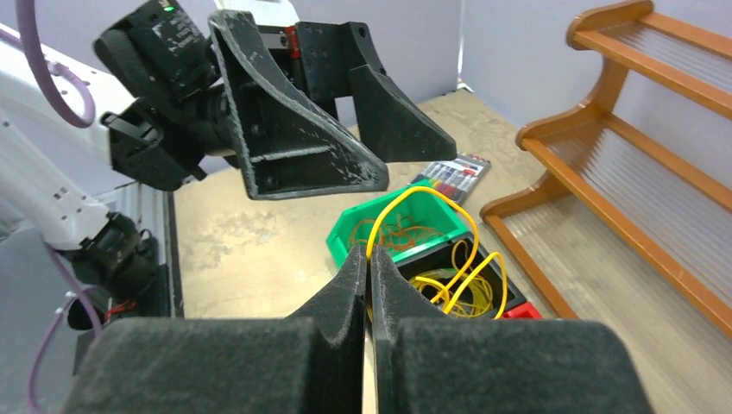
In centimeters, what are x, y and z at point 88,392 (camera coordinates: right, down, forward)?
(-2.4, 1.5, 3.1)

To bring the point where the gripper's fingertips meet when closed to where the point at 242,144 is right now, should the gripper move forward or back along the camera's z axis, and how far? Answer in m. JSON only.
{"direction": "forward", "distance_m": 0.055}

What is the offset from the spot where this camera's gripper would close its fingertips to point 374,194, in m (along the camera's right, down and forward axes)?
(0.004, -0.050, 0.543)

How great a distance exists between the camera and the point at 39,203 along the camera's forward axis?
0.425 metres

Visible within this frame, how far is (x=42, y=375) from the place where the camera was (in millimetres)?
510

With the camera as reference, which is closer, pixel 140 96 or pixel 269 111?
pixel 269 111

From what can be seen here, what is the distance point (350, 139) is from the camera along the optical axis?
0.185 metres

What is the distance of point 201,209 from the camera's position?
2.358 feet

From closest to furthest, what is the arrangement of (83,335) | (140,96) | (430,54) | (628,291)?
1. (140,96)
2. (628,291)
3. (83,335)
4. (430,54)

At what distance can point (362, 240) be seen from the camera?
54.0cm

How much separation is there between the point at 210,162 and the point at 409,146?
686mm

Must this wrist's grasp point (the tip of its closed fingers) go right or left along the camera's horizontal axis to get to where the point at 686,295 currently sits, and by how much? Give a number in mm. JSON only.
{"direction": "right", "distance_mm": 291}

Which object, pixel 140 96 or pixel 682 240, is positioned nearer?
pixel 140 96

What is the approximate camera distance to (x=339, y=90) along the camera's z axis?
10.53 inches

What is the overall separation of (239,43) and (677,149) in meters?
0.553

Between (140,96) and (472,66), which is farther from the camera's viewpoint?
(472,66)

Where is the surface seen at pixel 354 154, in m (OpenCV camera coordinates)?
(-0.009, -0.029, 0.184)

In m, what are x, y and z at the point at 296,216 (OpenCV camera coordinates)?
(-0.138, 0.005, 0.679)

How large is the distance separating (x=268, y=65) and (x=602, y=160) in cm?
54.1

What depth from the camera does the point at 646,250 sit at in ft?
1.224

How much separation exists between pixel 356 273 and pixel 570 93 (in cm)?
67.1

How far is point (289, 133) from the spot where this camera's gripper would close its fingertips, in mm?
91

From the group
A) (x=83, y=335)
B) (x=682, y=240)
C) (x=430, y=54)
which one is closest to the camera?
(x=682, y=240)

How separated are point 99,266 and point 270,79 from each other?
45.3 centimetres

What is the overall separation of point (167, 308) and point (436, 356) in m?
0.624

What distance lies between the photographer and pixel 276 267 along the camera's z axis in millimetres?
605

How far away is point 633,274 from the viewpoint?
0.525 m
